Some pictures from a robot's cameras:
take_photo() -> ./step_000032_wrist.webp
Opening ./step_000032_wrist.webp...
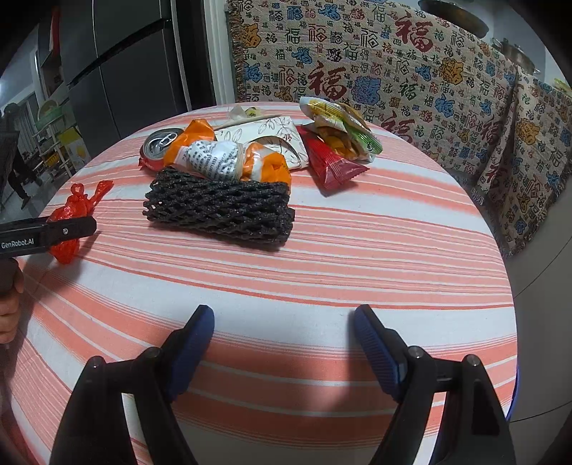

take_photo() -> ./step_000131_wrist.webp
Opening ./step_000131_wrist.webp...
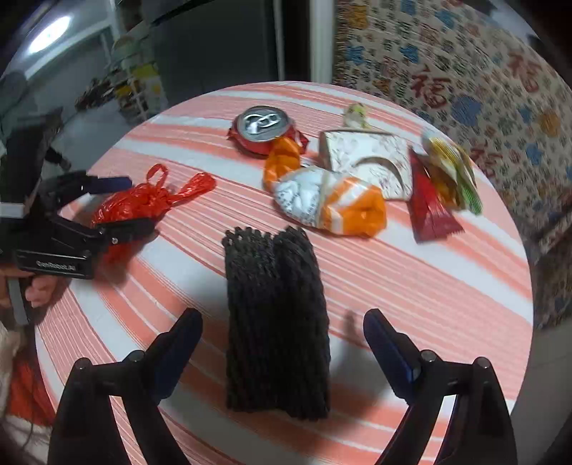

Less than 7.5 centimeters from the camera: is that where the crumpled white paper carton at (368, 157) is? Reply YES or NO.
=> NO
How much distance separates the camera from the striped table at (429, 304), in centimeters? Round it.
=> The camera is separated from the striped table at (429, 304) by 13 centimeters.
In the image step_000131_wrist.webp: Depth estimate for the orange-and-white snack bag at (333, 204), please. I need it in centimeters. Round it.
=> The distance between the lens and the orange-and-white snack bag at (333, 204) is 14 centimeters.
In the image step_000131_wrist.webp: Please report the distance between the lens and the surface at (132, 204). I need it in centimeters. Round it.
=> The camera depth at the surface at (132, 204) is 14 centimeters.
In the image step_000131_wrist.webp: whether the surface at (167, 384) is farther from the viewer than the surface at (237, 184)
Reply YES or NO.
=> NO
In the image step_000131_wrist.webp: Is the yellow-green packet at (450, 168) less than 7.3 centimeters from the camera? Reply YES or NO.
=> NO
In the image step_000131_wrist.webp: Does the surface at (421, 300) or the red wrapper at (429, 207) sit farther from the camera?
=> As for the surface at (421, 300) and the red wrapper at (429, 207), the farther away is the red wrapper at (429, 207).
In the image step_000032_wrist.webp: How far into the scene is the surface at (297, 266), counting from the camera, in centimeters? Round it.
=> Seen from the camera, the surface at (297, 266) lies at a depth of 13 centimeters.
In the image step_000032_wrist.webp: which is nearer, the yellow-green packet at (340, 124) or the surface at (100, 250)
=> Weighing the yellow-green packet at (340, 124) against the surface at (100, 250) for camera distance, the nearer is the surface at (100, 250).
